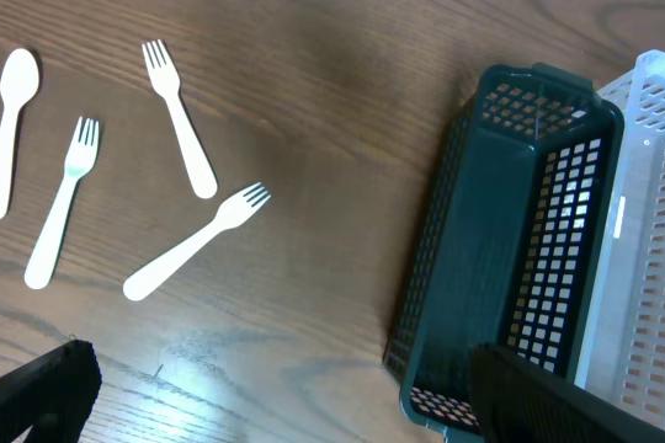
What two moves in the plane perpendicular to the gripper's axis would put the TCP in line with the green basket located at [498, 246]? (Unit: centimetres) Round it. Move 22 cm to the right and 13 cm down.
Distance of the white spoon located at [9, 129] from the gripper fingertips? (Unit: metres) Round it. That's about 0.39 m.
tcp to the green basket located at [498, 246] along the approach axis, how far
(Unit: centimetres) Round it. Around 28 cm to go.
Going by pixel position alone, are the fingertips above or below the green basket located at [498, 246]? The fingertips appear below the green basket located at [498, 246] in the shot.
